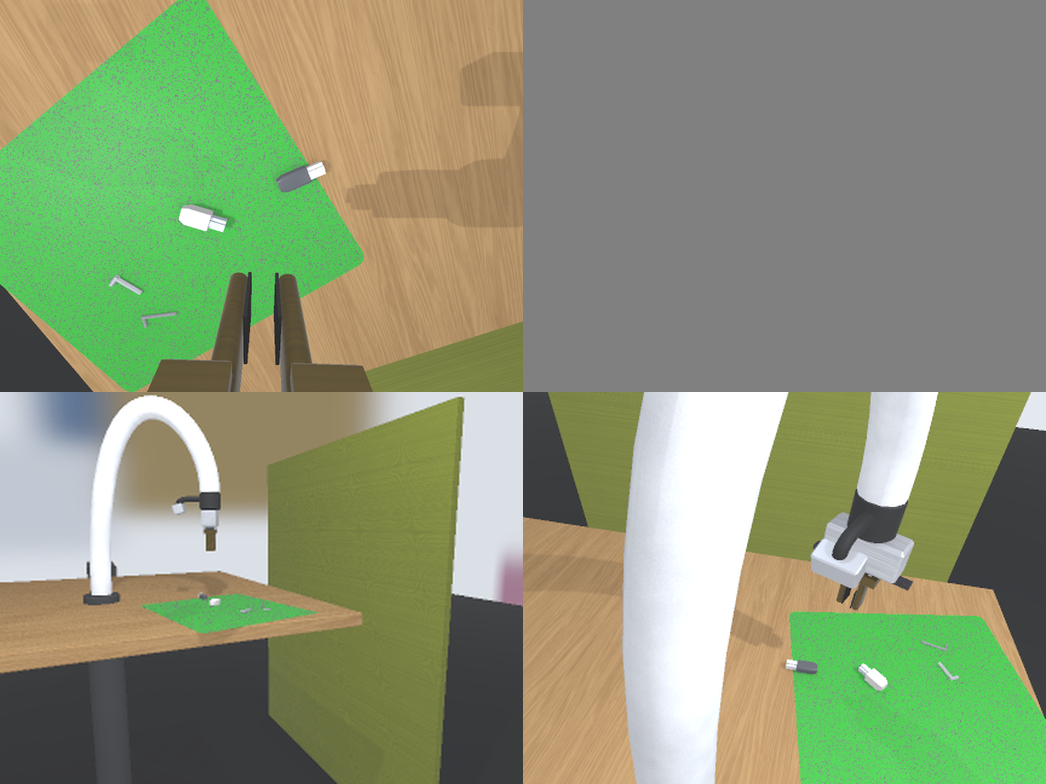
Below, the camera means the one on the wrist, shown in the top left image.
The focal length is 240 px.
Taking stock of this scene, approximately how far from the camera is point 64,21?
18.8 cm

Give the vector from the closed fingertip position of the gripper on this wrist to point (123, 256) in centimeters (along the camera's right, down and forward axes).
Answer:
(-14.3, 1.8, 13.9)

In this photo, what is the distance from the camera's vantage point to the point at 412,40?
197 millimetres

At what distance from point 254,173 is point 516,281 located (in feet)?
1.032

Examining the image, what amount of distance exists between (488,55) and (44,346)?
186.6 cm

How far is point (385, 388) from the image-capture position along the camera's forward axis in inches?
18.97

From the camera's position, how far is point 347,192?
232 millimetres

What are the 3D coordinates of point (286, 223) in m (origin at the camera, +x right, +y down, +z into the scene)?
(0.025, 0.028, 0.240)

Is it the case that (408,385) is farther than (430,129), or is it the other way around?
(408,385)

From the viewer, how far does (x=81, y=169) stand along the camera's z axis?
0.221m

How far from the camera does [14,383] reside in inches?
50.49

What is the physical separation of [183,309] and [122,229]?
112 millimetres

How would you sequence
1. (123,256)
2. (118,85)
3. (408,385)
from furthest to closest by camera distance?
(408,385)
(123,256)
(118,85)

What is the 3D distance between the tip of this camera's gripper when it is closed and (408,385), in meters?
0.573

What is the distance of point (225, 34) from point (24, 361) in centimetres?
188.0

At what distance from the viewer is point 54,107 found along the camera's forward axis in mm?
206

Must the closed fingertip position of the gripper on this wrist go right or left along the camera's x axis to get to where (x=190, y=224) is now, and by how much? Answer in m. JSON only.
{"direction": "left", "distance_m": 0.068}

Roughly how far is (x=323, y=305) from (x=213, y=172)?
0.191 m

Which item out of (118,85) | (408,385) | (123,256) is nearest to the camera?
(118,85)

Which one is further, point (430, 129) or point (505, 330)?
point (505, 330)

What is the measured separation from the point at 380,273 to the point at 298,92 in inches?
8.16

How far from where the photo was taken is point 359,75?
0.667 feet

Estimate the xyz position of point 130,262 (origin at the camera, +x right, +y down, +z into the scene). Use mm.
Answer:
(-137, 70, 249)

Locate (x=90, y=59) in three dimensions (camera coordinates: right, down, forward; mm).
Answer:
(-141, -113, 196)

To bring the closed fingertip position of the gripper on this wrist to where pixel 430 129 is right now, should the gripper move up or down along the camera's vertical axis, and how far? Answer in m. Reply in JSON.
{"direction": "up", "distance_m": 0.104}

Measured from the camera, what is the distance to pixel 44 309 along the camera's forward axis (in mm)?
263

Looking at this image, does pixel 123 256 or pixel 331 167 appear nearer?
pixel 331 167
